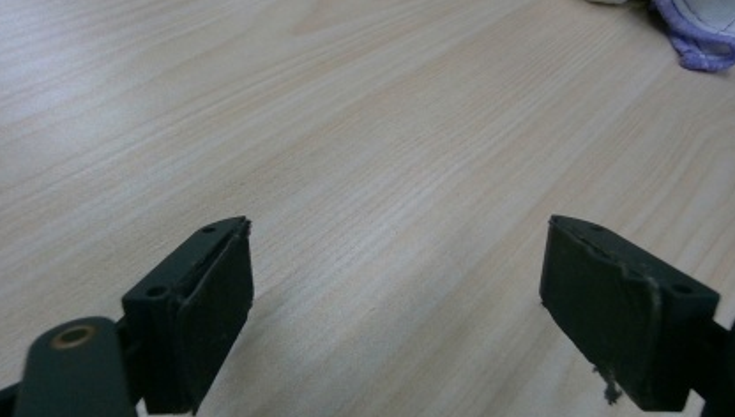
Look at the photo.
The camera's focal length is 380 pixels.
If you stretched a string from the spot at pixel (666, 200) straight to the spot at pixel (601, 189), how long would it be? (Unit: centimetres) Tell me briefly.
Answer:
Going straight from the spot at pixel (666, 200) to the spot at pixel (601, 189) covers 2.8 centimetres.
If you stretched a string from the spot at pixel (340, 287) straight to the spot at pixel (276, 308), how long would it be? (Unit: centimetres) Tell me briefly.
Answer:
Going straight from the spot at pixel (340, 287) to the spot at pixel (276, 308) covers 2.0 centimetres.
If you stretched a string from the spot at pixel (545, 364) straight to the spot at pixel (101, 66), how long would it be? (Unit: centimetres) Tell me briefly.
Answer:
Going straight from the spot at pixel (545, 364) to the spot at pixel (101, 66) covers 19.5 centimetres.
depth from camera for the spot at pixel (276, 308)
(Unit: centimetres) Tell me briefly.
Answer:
The spot at pixel (276, 308) appears at a camera distance of 11.1 centimetres.
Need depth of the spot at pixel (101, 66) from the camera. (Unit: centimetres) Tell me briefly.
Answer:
In this image, the depth of the spot at pixel (101, 66) is roughly 15.5 centimetres.
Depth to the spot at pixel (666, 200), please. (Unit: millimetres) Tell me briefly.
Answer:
The spot at pixel (666, 200) sits 153 millimetres from the camera.
